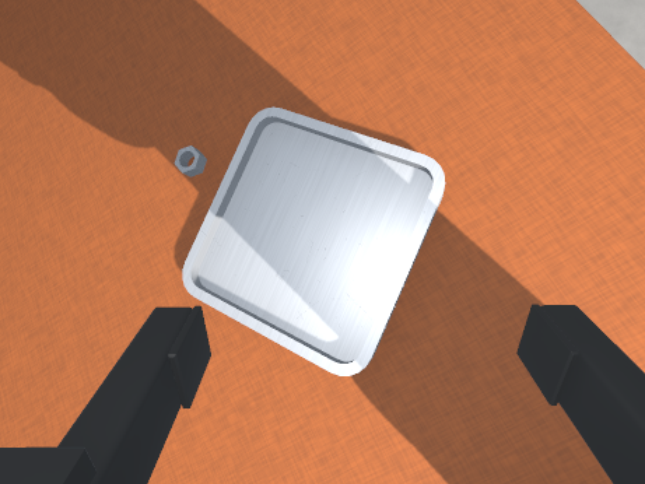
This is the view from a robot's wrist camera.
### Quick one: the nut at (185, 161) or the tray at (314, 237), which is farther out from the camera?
The nut.

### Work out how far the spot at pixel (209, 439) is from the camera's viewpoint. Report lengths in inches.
8.0in.

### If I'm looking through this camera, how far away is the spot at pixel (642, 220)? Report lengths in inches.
6.3in.

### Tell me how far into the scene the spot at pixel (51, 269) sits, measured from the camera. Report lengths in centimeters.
25.5cm.

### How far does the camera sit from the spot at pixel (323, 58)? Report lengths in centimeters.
21.9cm.

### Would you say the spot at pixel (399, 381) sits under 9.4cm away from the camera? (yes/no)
No.

